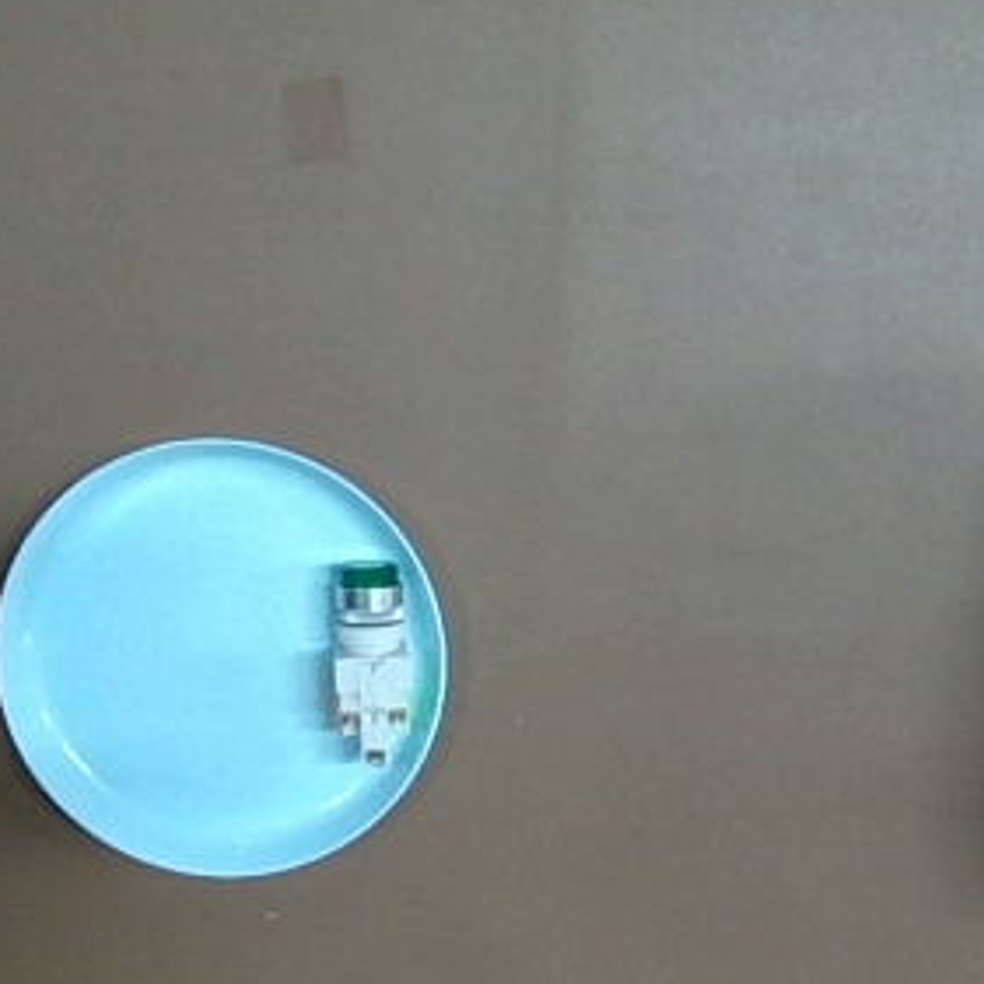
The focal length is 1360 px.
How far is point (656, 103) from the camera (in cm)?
51.9
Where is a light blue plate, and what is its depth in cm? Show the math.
Location: (162, 618)
Edge pixels: (61, 499), (380, 818)
Size in the image = sqrt((380 - 61)^2 + (818 - 499)^2) = 451 px
True size: about 18.6 cm
Distance = focal length * true size / size in the image = 1360 * 18.6 / 451 = 56.1 cm
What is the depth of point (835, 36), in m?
0.514
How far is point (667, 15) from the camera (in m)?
0.511
